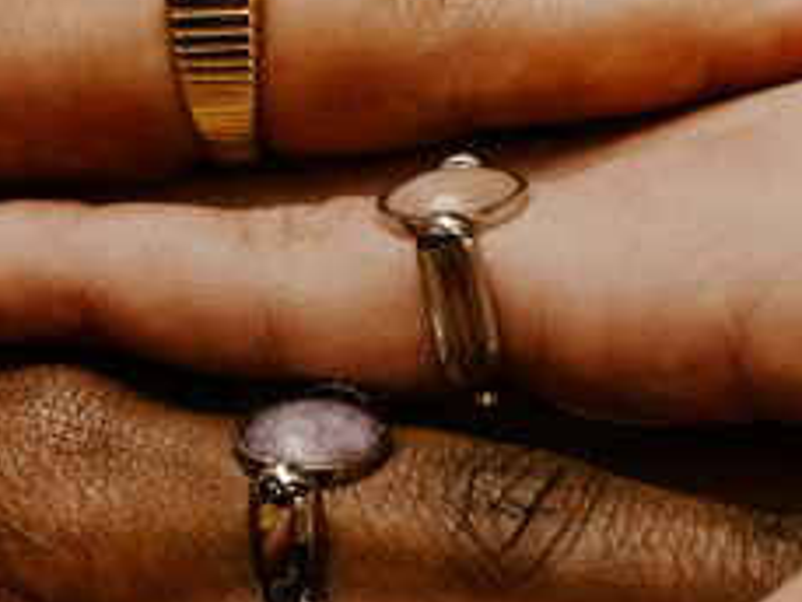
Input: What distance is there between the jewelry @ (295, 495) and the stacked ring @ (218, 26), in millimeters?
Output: approximately 46 mm
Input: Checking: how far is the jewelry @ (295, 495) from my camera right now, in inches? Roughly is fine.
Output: approximately 6 in
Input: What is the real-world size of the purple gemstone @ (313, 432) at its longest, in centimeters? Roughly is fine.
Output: approximately 1 cm
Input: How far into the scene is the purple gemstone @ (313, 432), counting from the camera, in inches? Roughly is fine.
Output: approximately 6 in
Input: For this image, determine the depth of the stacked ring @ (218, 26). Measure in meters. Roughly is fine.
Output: approximately 0.17 m
